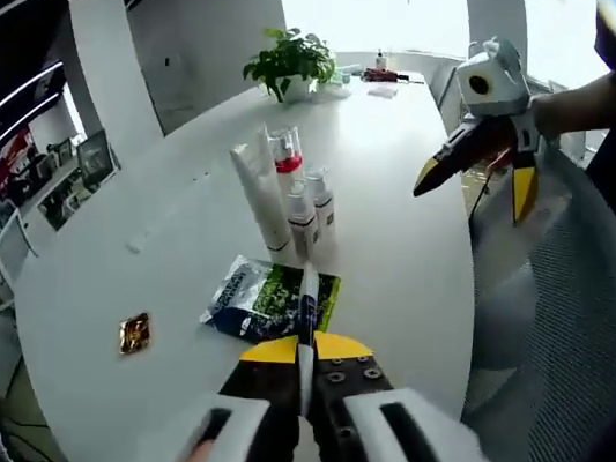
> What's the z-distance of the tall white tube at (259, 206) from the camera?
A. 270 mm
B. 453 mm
A
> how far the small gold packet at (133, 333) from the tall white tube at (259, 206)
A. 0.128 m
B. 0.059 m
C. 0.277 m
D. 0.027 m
C
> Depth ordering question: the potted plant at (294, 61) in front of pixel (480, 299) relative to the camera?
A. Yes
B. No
B
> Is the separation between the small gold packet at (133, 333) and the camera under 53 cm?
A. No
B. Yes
B
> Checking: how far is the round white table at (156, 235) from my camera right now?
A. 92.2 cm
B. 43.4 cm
B
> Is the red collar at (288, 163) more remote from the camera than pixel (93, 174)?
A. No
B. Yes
A
